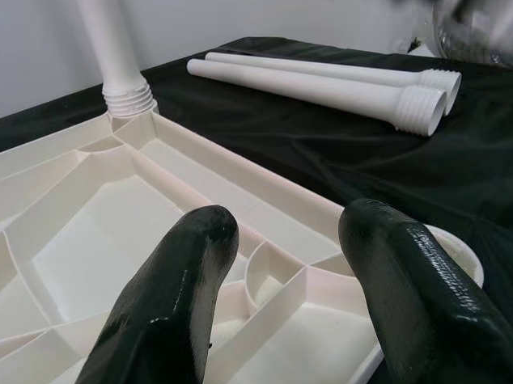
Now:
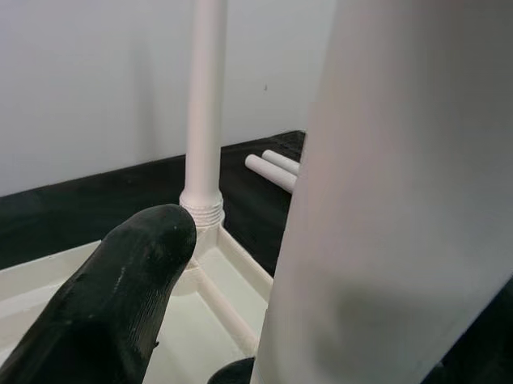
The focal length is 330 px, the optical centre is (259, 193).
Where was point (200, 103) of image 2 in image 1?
out of view
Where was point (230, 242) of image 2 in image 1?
[159, 122]
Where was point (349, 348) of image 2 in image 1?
out of view
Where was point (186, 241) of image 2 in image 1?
on the gripper
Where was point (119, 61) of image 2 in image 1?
out of view
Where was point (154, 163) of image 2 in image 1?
[92, 86]
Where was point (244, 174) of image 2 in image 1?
[189, 80]
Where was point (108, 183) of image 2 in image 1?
[45, 111]
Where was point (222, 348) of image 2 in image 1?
[159, 211]
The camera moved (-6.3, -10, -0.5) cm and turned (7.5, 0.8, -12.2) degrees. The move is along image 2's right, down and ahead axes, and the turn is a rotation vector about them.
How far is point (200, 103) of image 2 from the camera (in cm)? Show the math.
Match in image 1: out of view, so can't triangulate
Depth by eye ≈ 30.2 cm
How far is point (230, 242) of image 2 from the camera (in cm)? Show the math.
Match in image 1: (159, 122)
Lens distortion: small
With the camera's turn undone = (159, 122) rotated by (-7.5, -0.8, 12.2) degrees = (169, 146)
Parallax in y = 146 - 242 = -96 px
Pixels from centre = 146 - 193 = -47 px
Depth = (focal length × move down - pixels from centre × move ahead) / parallax = (330 × (-10) - (-47) × (-0.5)) / (-96) = (-3300 - 23.5) / (-96) = -3323.5 / (-96) = 34.6 cm
